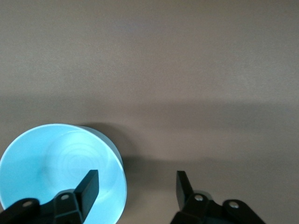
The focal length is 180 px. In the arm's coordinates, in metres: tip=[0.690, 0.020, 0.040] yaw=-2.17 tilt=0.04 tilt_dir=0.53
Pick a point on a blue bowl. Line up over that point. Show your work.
Blue bowl: at (56, 168)
Where the gripper would land: (142, 161)
Gap right in the picture: about -0.099 m
Gap up in the picture: about -0.008 m
Picture right, in the arm's axes = (cos(yaw), sin(yaw)) = (cos(-2.17), sin(-2.17)) = (-0.564, -0.826)
Picture up, in the arm's axes = (-sin(yaw), cos(yaw)) = (0.826, -0.564)
Move = gap right * picture right + gap up * picture up = -0.099 * (-0.564, -0.826) + (-0.008) * (0.826, -0.564) = (0.049, 0.086) m
New position = tip + move = (0.690, 0.020) + (0.049, 0.086) = (0.739, 0.106) m
Length of the move = sqrt(0.049^2 + 0.086^2) = 0.099 m
Lined up before moving (within 0.02 m)? 0.099 >= 0.02, so no
